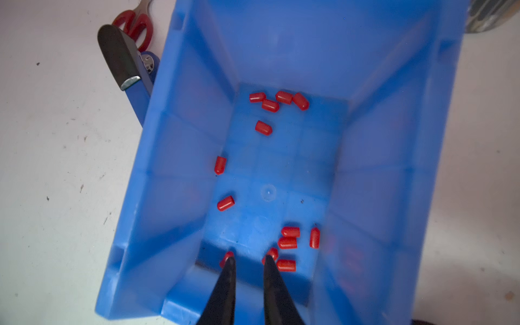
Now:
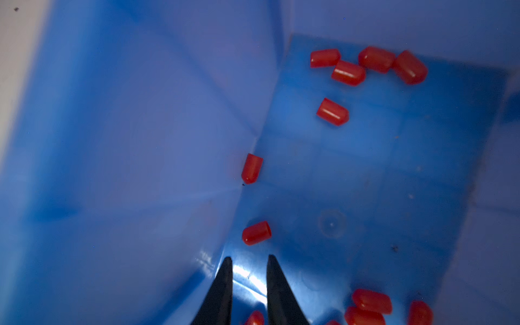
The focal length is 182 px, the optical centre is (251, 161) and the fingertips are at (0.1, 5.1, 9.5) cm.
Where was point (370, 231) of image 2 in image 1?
[289, 193]
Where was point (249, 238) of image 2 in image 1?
[221, 207]
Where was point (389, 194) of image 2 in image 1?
[297, 171]
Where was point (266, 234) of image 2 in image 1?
[231, 203]
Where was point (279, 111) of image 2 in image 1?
[234, 129]
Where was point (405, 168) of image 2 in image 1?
[305, 156]
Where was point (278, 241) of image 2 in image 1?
[239, 206]
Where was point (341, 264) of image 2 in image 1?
[275, 215]
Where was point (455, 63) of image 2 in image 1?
[324, 97]
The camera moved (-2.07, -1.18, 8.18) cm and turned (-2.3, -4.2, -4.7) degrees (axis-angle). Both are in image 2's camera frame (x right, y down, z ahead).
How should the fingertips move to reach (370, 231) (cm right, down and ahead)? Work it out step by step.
In image 1: (289, 193)
Lens distortion: small
With the camera's turn undone = (289, 193) rotated by (2.3, 4.2, 4.7) degrees = (300, 190)
Parallax in x = 300 − 370 = -70 px
Pixels from centre = 300 − 251 = 49 px
Depth = (focal length × move right − pixels from centre × move ahead) ÷ parallax = (182 × (-2.07) − 49 × 8.18) ÷ (-70) = (-376.74 − 400.82) ÷ (-70) = -777.56 ÷ (-70) = 11.1 cm
Right of the camera ≈ 7.3 cm
Down from the camera ≈ 4.0 cm
From the fingertips = (right, down, depth) − fingertips = (7.3, 4.0, 11.1) − (0.1, 5.1, 9.5) = (7.2, -1.1, 1.6) cm
Would the fingertips close on that exact spot? no
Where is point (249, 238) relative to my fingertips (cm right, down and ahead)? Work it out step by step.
In image 1: (221, 207)
Lens distortion: small
With the camera's turn undone = (221, 207) rotated by (2.3, 4.2, 4.7) degrees = (231, 197)
Parallax in y = 197 − 238 = -41 px
Pixels from centre = 197 − 161 = 36 px
Depth = (focal length × move down − pixels from centre × move ahead) ÷ parallax = (182 × (-1.18) − 36 × 8.18) ÷ (-41) = (-214.76 − 294.48) ÷ (-41) = -509.24 ÷ (-41) = 12.4 cm
Right of the camera ≈ -0.1 cm
Down from the camera ≈ 4.9 cm
From the fingertips = (right, down, depth) − fingertips = (-0.1, 4.9, 12.4) − (0.1, 5.1, 9.5) = (-0.2, -0.2, 2.9) cm
Would the fingertips close on that exact spot? no
